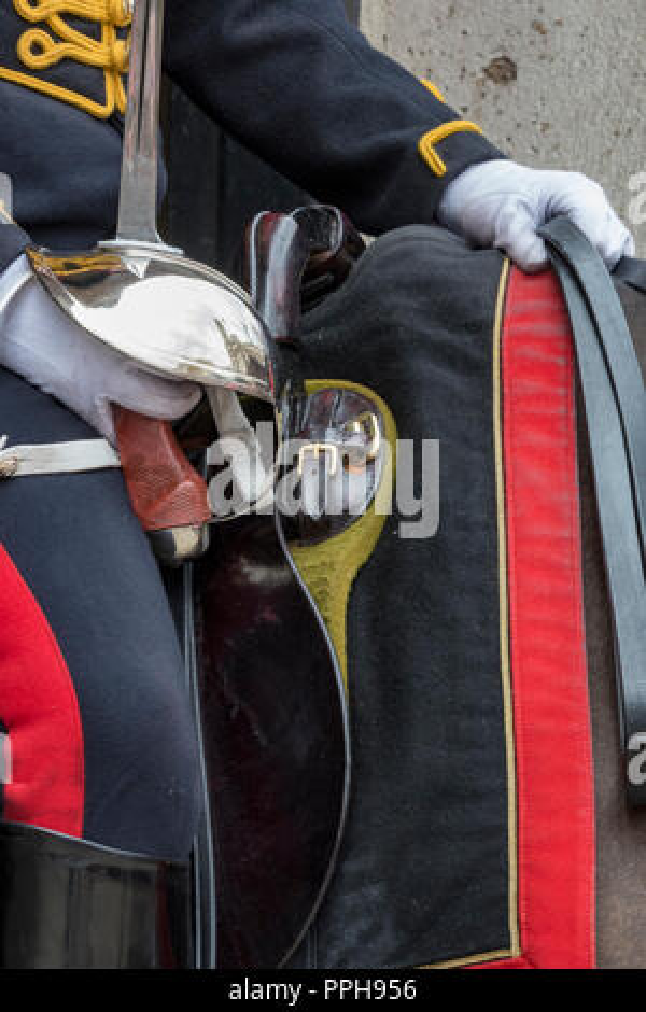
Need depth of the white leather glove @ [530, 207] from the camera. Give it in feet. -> around 4.6 ft
